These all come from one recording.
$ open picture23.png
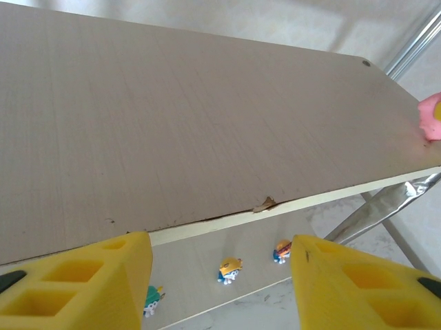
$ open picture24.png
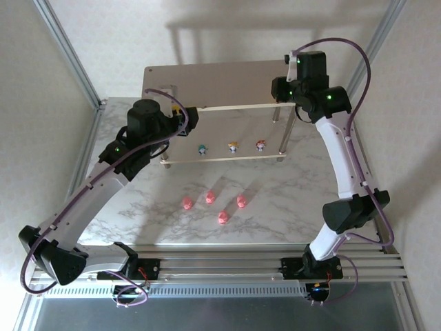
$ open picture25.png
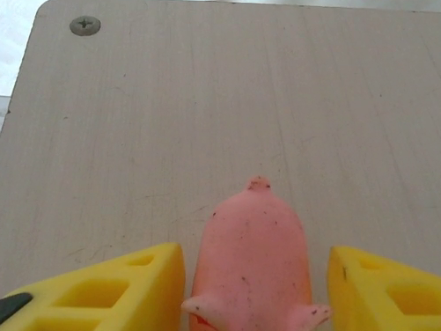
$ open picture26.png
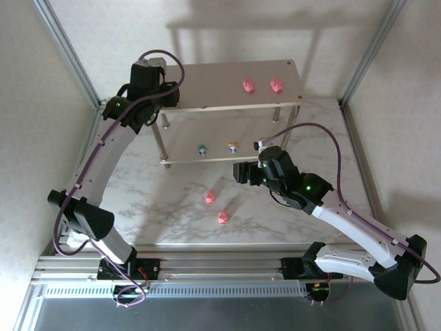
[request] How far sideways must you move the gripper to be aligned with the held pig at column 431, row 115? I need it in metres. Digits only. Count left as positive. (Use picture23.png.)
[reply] -0.198
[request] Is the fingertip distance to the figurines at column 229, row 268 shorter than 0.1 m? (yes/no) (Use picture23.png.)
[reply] no
